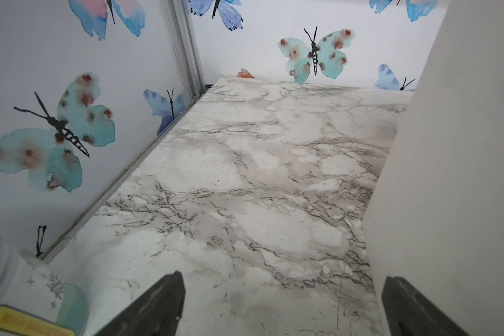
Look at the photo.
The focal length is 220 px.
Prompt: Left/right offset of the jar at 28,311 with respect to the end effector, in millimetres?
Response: Probably 140 mm left.

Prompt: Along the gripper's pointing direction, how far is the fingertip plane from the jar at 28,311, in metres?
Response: Approx. 0.009 m.

